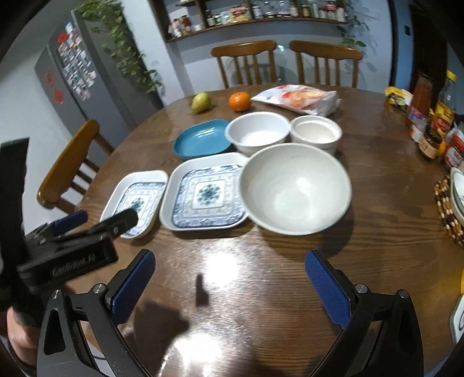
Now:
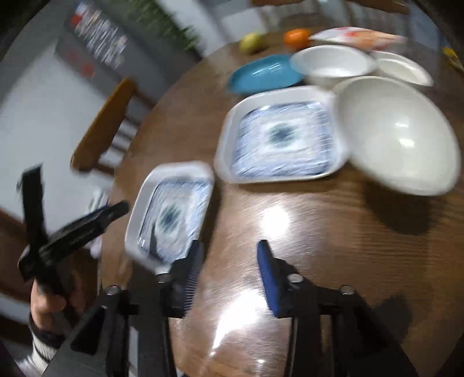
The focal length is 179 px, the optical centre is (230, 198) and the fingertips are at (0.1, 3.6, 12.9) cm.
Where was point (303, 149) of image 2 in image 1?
[222, 205]
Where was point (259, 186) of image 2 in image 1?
[190, 233]
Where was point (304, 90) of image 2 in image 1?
[229, 156]
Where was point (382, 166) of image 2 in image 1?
[273, 217]
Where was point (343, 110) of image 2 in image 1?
[249, 177]
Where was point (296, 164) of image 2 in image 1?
[216, 217]
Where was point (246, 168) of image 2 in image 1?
[182, 219]
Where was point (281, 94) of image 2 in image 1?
[212, 159]
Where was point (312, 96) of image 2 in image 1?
[235, 161]
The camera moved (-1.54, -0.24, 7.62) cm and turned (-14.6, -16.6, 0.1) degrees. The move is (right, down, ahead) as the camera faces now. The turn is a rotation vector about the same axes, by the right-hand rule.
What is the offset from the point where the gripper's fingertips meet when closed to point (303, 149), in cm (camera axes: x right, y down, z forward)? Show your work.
Match in image 1: (222, 205)
Lens distortion: too large to triangulate
Estimated depth ≈ 19.2 cm
Right of the camera ≈ 8.5 cm
Down from the camera ≈ -5.7 cm
From the fingertips = (right, down, depth) - fingertips = (8.5, -5.7, 19.2) - (0.1, 3.6, 12.9) = (8.4, -9.3, 6.3) cm
If I closed now, would that point be between the fingertips? no
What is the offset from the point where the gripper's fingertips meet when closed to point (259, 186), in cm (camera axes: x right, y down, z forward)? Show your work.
Match in image 1: (190, 233)
Lens distortion: too large to triangulate
Estimated depth ≈ 20.0 cm
Right of the camera = (x - centre x) · depth / focal length = (259 - 230) · 20.0 / 179 = 3.2 cm
Down from the camera = (y - centre y) · depth / focal length = (186 - 198) · 20.0 / 179 = -1.3 cm
From the fingertips = (right, down, depth) - fingertips = (3.2, -1.3, 20.0) - (0.1, 3.6, 12.9) = (3.1, -4.9, 7.1) cm
If I closed now, would that point be between the fingertips? no
